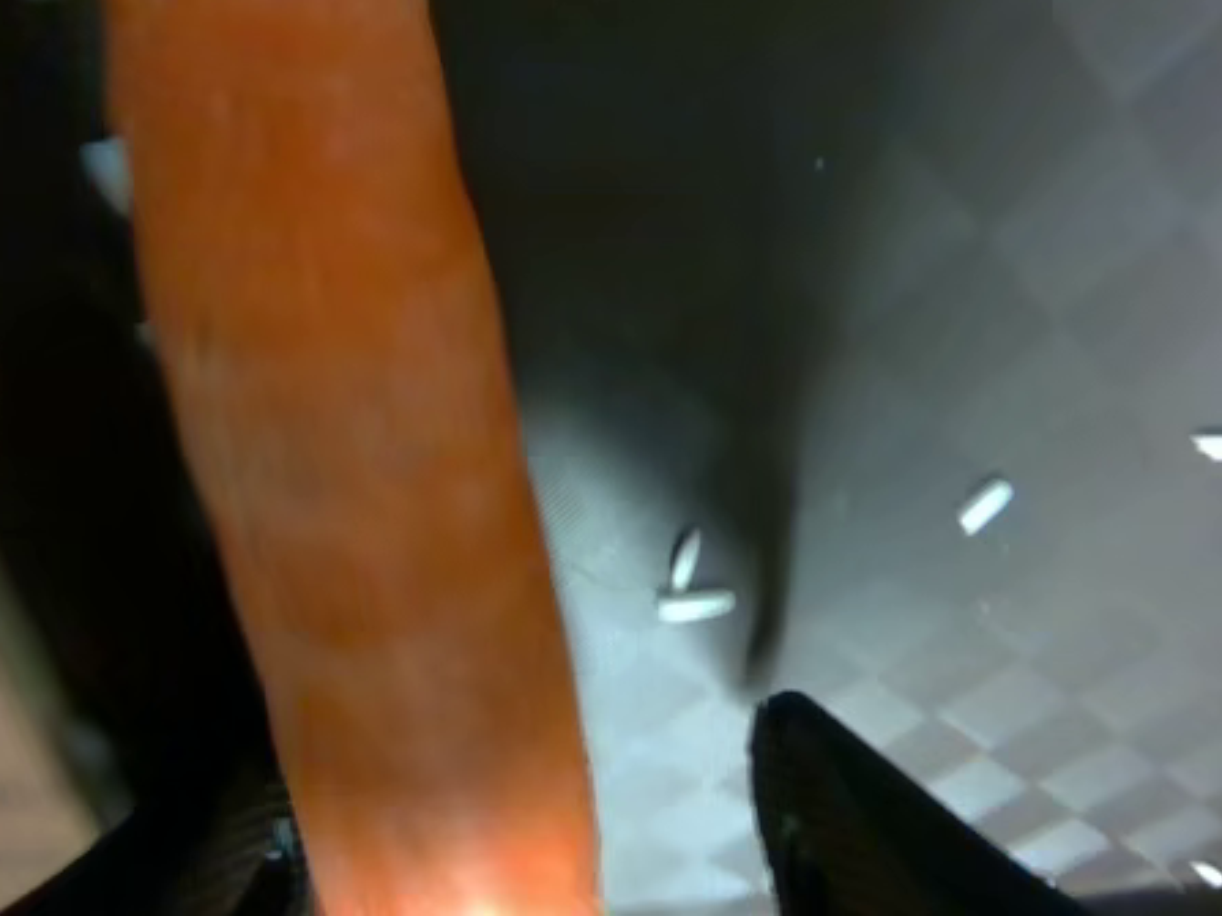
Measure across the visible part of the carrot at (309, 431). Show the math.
Real span: about 2.4 cm
Edge pixels: (188, 456), (510, 390)
Apparent span = sqrt((510 - 188)^2 + (456 - 390)^2) = 329 px
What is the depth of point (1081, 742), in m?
0.111
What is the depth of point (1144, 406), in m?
0.081
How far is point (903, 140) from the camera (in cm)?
6.5
